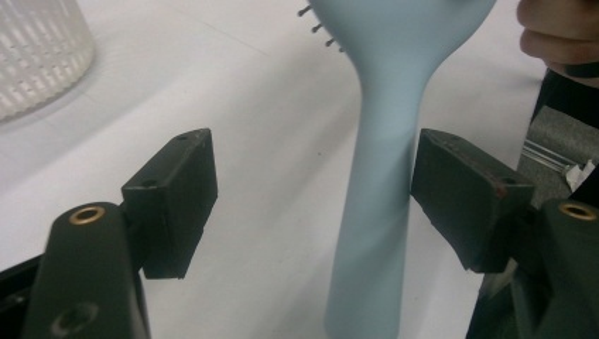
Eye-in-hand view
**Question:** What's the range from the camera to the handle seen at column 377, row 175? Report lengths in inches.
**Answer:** 4.3 inches

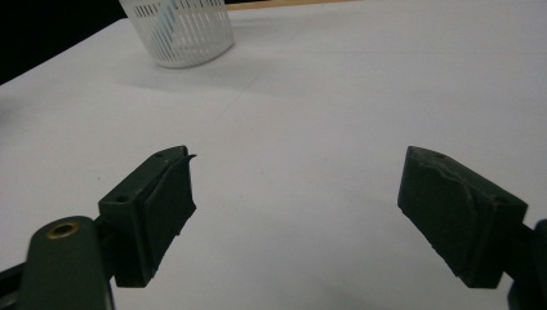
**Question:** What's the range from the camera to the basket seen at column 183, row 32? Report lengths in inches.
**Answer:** 12.8 inches

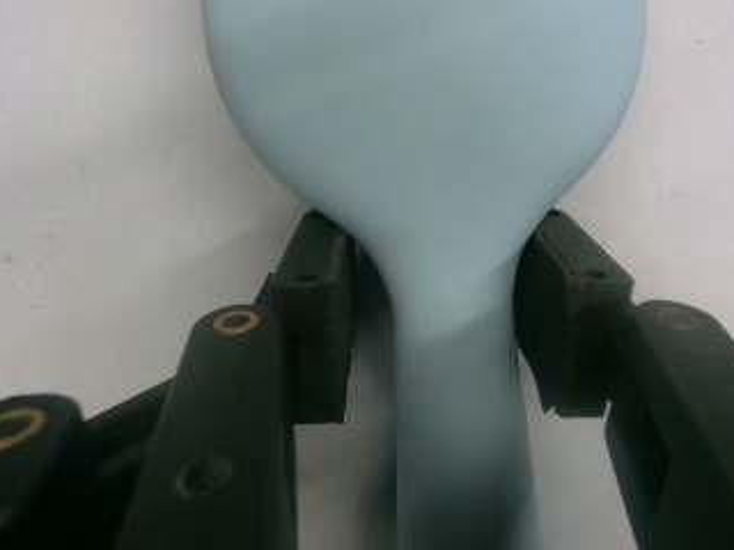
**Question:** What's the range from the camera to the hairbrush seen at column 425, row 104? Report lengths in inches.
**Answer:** 3.1 inches

